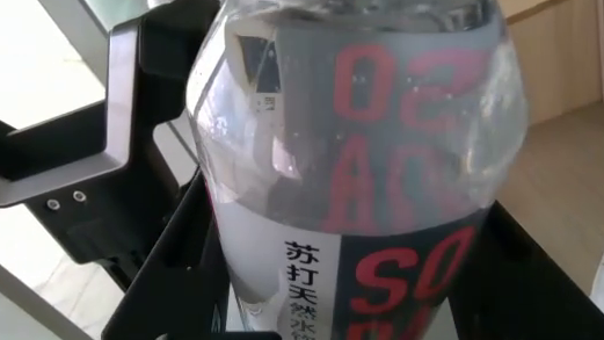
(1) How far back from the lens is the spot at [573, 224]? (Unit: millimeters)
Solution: Around 638 mm.
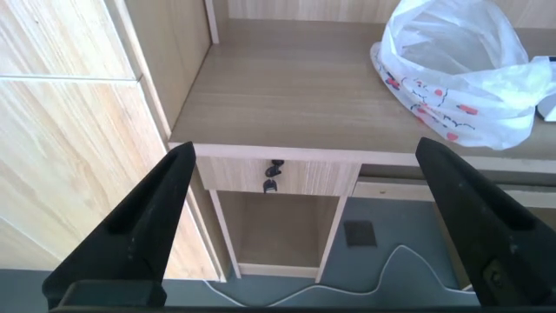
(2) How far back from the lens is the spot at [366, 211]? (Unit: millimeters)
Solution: Around 1202 mm.
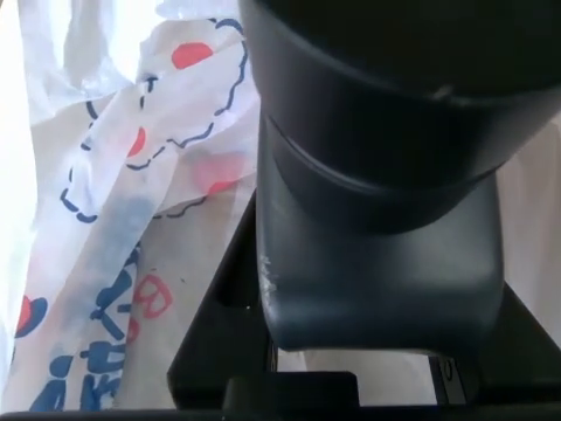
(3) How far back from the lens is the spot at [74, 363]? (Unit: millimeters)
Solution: Around 138 mm.
